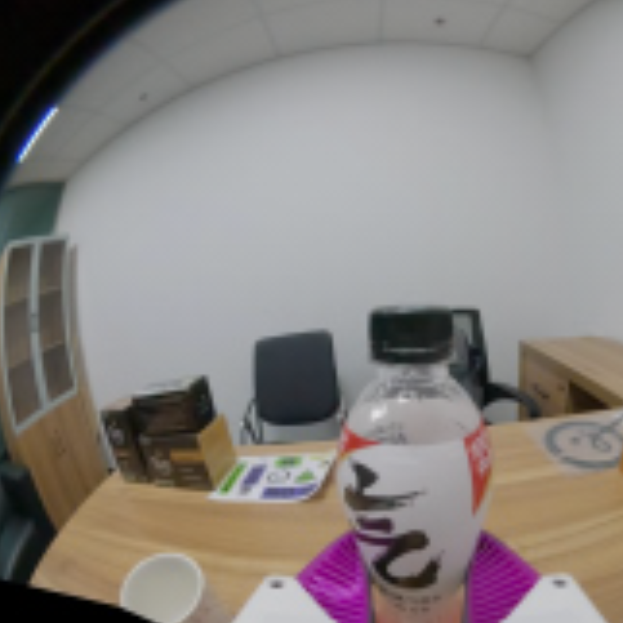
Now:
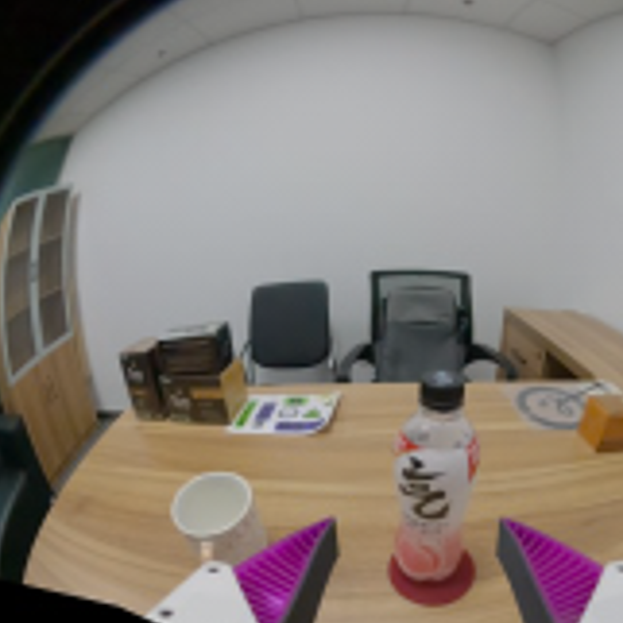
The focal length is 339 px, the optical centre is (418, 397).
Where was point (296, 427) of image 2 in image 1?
[285, 493]
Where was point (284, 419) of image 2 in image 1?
[273, 484]
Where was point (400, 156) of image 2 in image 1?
[394, 193]
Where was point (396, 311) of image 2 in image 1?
hidden
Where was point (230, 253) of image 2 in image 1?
[230, 307]
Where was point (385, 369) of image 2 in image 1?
hidden
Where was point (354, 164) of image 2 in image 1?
[348, 206]
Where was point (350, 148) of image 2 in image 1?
[342, 190]
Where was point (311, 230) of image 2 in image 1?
[311, 278]
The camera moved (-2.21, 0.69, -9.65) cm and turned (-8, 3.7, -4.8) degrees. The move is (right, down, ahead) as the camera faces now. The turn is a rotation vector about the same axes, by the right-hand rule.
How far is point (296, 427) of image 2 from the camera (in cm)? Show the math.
In image 1: (285, 493)
Lens distortion: too large to triangulate
Depth ≈ 54.5 cm
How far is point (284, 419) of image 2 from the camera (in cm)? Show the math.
In image 1: (273, 484)
Lens distortion: too large to triangulate
Depth ≈ 56.3 cm
